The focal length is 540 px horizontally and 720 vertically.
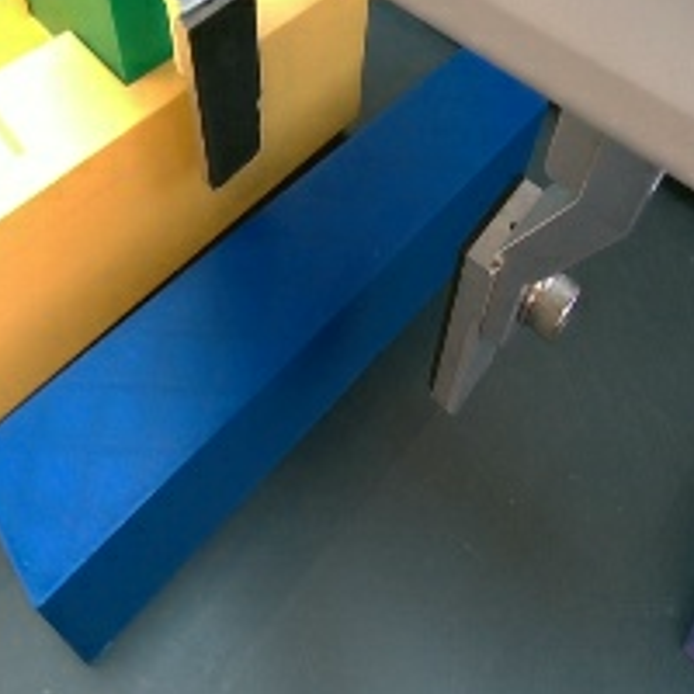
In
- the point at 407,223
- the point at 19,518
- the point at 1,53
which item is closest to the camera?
the point at 19,518

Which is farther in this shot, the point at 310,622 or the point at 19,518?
the point at 310,622

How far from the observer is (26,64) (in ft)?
0.528

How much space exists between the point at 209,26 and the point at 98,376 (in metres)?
0.079

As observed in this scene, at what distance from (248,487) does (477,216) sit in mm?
109

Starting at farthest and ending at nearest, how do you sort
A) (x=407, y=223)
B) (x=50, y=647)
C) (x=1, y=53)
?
1. (x=1, y=53)
2. (x=407, y=223)
3. (x=50, y=647)

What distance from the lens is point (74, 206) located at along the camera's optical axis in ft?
0.483

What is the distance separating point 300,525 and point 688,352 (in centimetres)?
14.8

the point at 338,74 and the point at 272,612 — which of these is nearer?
the point at 272,612

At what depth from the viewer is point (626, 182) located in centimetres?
9.7

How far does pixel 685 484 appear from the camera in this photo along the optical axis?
0.177m

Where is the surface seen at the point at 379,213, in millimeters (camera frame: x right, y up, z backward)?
(10, 30, -167)

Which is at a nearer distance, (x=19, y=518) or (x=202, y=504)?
(x=19, y=518)

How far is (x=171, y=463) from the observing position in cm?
12.2

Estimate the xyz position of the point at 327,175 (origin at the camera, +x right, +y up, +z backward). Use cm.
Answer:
(-0.6, 4.1, -17.4)

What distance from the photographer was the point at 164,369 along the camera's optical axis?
0.440 feet

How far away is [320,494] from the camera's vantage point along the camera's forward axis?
163 mm

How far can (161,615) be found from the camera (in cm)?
14.2

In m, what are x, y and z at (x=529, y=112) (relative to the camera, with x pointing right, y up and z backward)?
(0.064, 0.062, -0.197)

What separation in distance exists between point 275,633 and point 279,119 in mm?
134

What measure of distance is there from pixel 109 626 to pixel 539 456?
0.132 m

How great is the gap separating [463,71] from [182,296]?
12.6 centimetres

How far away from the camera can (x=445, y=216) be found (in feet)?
0.582
